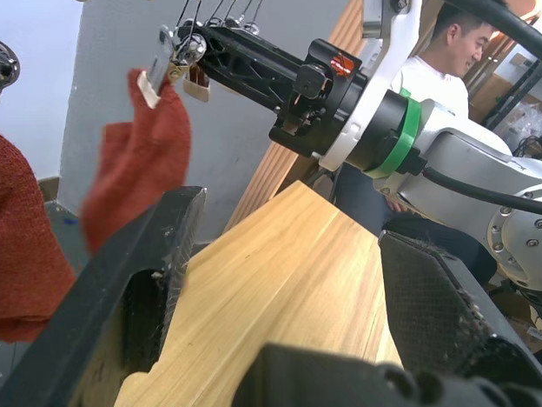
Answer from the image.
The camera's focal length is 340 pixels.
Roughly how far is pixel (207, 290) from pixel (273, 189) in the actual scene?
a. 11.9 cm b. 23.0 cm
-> b. 23.0 cm
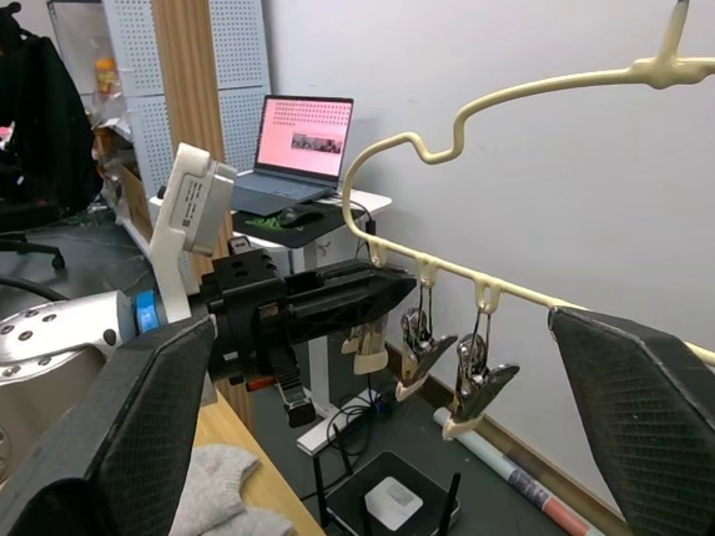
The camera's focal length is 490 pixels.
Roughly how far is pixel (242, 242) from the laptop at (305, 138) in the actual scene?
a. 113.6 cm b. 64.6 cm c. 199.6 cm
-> a. 113.6 cm
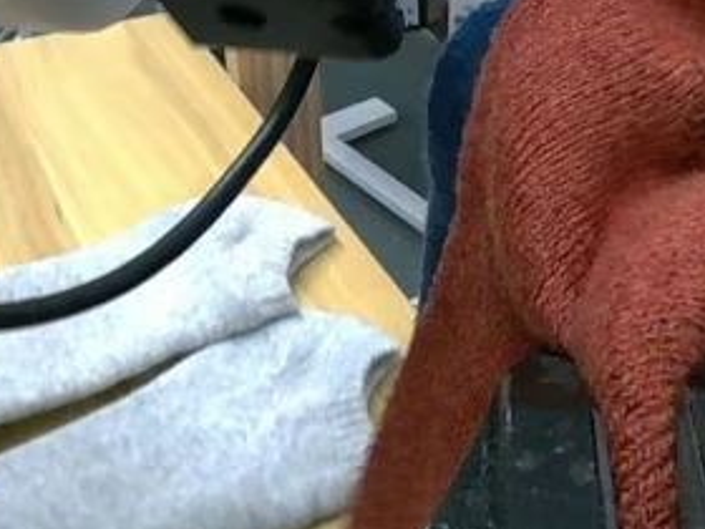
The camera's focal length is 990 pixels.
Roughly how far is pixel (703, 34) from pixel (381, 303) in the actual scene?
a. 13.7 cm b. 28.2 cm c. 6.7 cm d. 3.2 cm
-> b. 28.2 cm
